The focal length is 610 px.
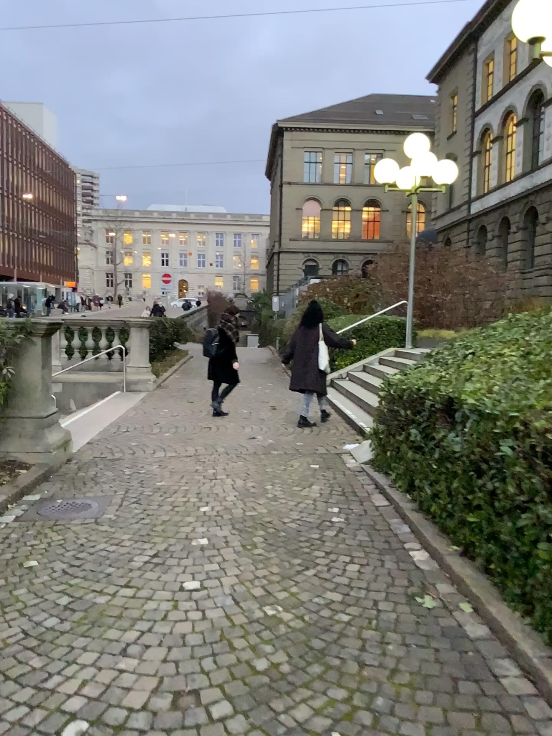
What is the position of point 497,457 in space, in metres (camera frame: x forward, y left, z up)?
(3.19, -1.17, -0.51)

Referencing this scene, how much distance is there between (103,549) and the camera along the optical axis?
377 centimetres

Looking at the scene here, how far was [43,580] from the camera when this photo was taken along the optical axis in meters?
3.36

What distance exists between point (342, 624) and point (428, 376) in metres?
2.35

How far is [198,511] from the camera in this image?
4.43 metres

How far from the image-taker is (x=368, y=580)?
3320 millimetres

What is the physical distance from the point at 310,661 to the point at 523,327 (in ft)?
10.8

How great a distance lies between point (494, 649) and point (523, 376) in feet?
5.17

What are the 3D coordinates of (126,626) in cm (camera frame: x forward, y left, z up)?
(284, 69, -125)

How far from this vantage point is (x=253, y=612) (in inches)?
117

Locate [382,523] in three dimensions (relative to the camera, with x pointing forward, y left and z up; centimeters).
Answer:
(422, -75, -113)

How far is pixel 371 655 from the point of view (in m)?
2.61

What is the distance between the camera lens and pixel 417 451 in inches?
179

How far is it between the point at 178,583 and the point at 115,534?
90cm

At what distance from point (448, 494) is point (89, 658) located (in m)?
2.26

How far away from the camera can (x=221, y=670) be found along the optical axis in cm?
251

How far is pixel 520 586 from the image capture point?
2846 millimetres
